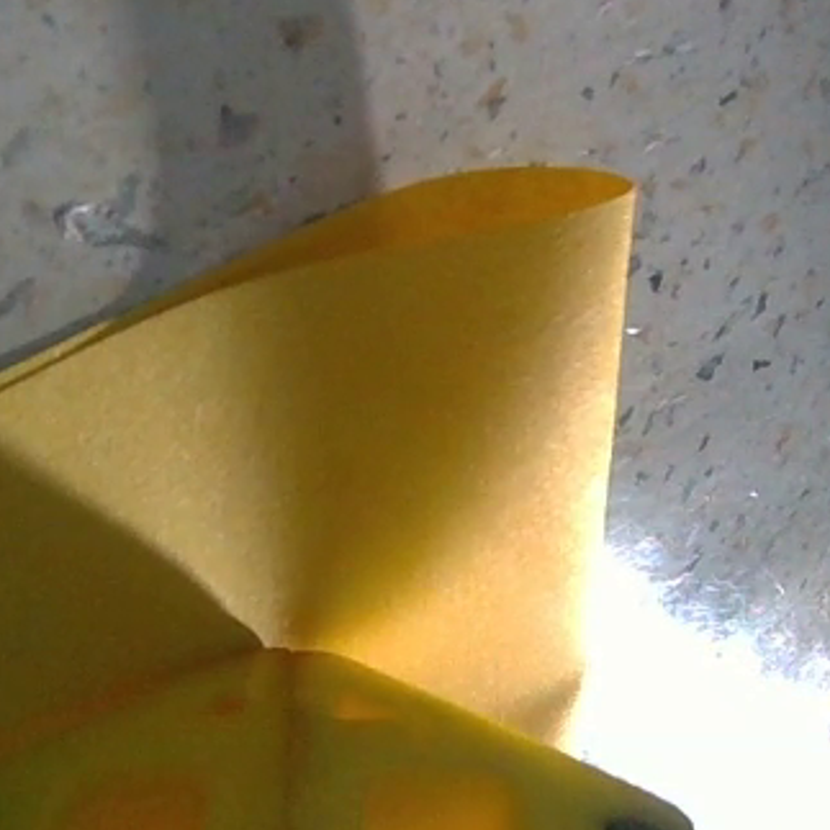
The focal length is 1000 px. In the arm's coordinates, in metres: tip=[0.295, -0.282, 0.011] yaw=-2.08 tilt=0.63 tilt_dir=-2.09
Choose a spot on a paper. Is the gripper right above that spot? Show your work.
Paper: pixel (337, 450)
Where the gripper would land: (277, 698)
Gap right in the picture ≈ 0.004 m
Gap up in the picture ≈ 0.027 m
Picture right, in the arm's axes = (cos(yaw), sin(yaw)) = (cos(-2.08), sin(-2.08)) = (-0.487, -0.873)
Picture up, in the arm's axes = (-sin(yaw), cos(yaw)) = (0.873, -0.487)
Move = gap right * picture right + gap up * picture up = 0.004 * (-0.487, -0.873) + 0.027 * (0.873, -0.487) = (0.022, -0.017) m
New position = tip + move = (0.295, -0.282) + (0.022, -0.017) = (0.317, -0.299) m
Length of the move = sqrt(0.022^2 + (-0.017)^2) = 0.028 m
Lined up (within 0.02 m)? 0.028 >= 0.02, so no
